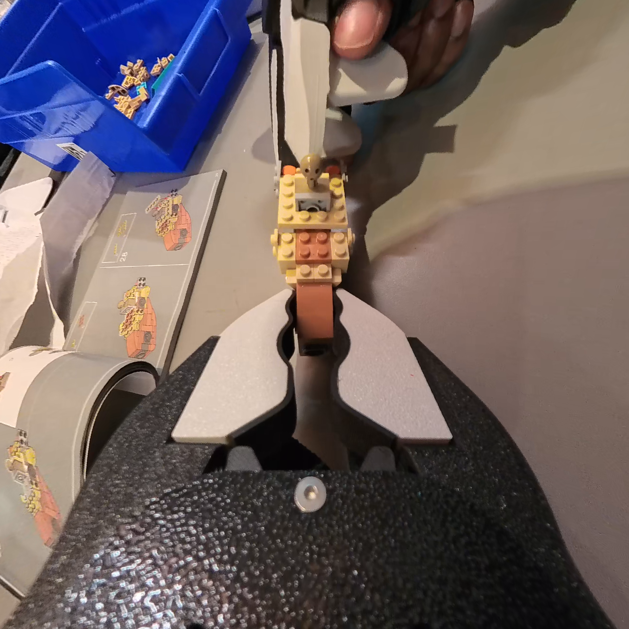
Which one is more in the foreground, the point at x=495, y=102 or the point at x=243, y=136? Tell me briefly.
The closer one is the point at x=495, y=102.
Which is farther from the spot the photo was taken from, the point at x=414, y=178 or the point at x=618, y=431? Tell me briefly.
The point at x=414, y=178 sits farther back.
Hey, which is nearer the camera, the point at x=184, y=149 or the point at x=563, y=432? Tell me briefly.
The point at x=563, y=432 is closest.
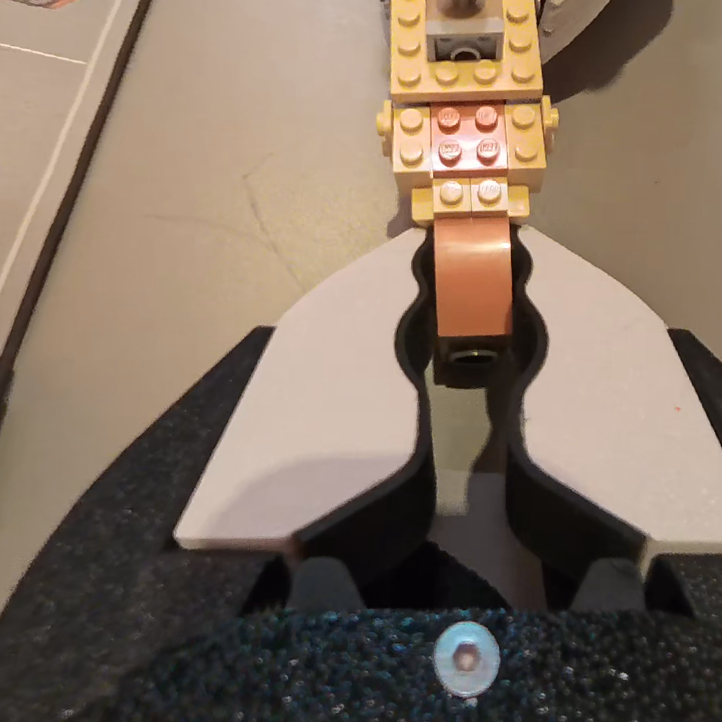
Which one is more in the foreground, the point at x=531, y=451 or the point at x=450, y=135? Tell me briefly.
The closer one is the point at x=531, y=451.
Which is farther from the spot the photo was taken from, the point at x=492, y=19 or the point at x=265, y=447? Tell me briefly.
The point at x=492, y=19 sits farther back.
Hey, which is nearer the camera, the point at x=183, y=423 or the point at x=109, y=84? Tell me briefly.
The point at x=183, y=423 is closest.
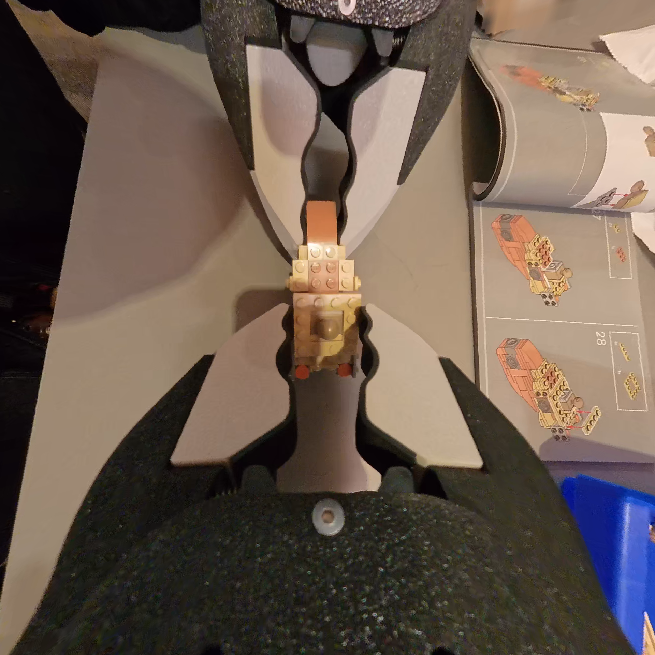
Which one is more in the foreground, the point at x=243, y=64 or the point at x=263, y=216? Tell me briefly.
The closer one is the point at x=243, y=64.
Which is farther from the spot the photo was taken from, the point at x=278, y=214 or the point at x=31, y=430? Tell me briefly.
The point at x=31, y=430 sits farther back.
